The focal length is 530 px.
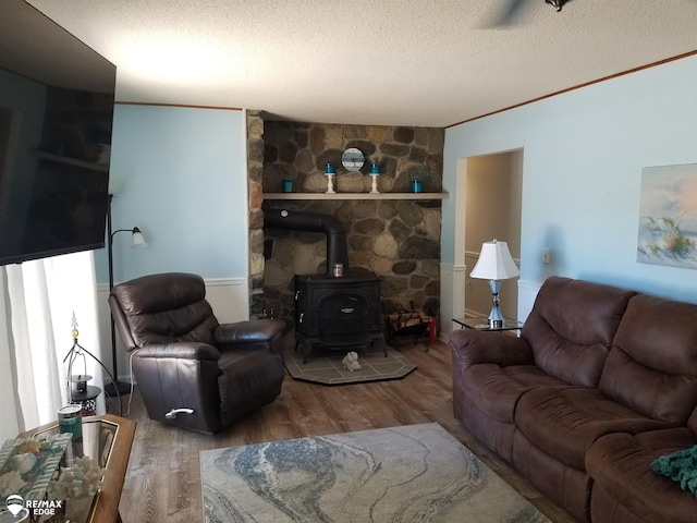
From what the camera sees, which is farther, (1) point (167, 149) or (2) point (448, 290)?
(2) point (448, 290)

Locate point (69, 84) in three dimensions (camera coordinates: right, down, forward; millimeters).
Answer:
(-994, -630, 1876)

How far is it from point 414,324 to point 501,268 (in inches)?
68.8

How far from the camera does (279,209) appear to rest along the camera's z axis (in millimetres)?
5031

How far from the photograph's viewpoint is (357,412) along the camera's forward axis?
374cm

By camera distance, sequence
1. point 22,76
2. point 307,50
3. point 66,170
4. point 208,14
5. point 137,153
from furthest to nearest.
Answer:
point 137,153
point 307,50
point 208,14
point 66,170
point 22,76

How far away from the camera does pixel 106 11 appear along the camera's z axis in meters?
2.23

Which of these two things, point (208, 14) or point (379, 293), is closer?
point (208, 14)

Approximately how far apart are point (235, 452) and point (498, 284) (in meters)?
2.18

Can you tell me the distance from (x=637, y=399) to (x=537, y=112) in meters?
2.35

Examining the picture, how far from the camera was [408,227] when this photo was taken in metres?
5.65

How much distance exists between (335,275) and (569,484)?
2961 millimetres

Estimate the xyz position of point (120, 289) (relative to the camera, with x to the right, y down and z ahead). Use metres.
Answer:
(-1.52, 0.18, 3.50)

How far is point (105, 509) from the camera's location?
1648mm

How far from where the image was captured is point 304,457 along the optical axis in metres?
3.05

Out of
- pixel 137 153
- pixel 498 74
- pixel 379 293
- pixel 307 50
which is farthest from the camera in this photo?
pixel 379 293

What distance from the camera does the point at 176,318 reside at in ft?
12.3

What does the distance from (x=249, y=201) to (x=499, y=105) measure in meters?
2.23

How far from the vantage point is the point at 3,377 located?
6.95ft

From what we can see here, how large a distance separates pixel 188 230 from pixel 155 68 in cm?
159

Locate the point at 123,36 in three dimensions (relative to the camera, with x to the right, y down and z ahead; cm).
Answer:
(-108, -108, 254)

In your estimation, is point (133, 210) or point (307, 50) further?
point (133, 210)

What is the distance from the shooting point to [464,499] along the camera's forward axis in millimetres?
2621
